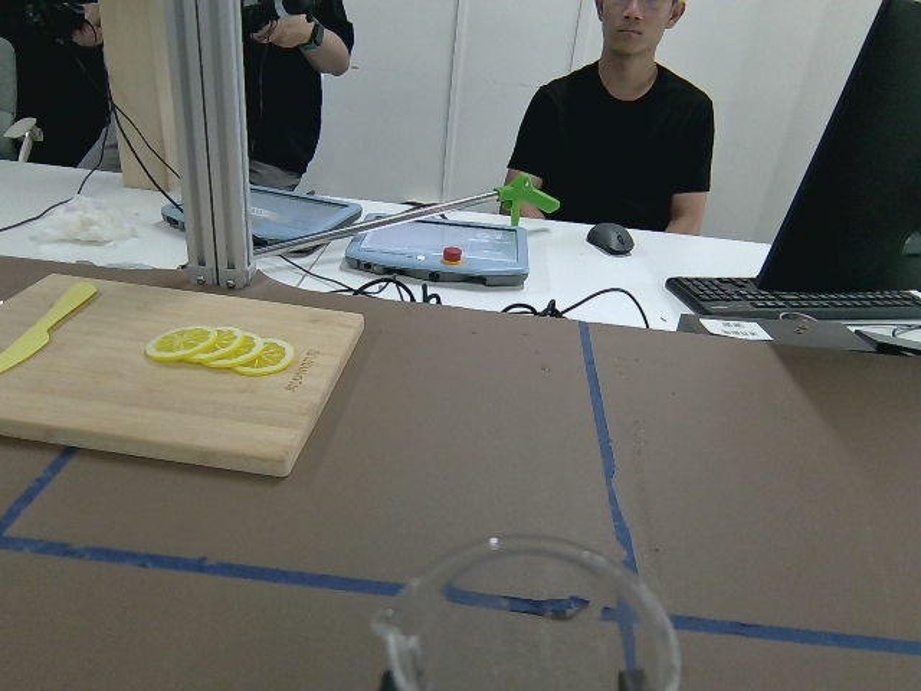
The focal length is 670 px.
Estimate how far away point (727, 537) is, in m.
0.47
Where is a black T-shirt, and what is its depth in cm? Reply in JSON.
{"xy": [612, 157], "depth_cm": 160.3}
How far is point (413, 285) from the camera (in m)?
1.03
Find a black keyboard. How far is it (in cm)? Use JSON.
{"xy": [708, 295], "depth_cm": 106.8}
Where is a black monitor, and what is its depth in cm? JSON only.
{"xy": [852, 222], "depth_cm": 75.3}
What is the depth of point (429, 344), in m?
0.67
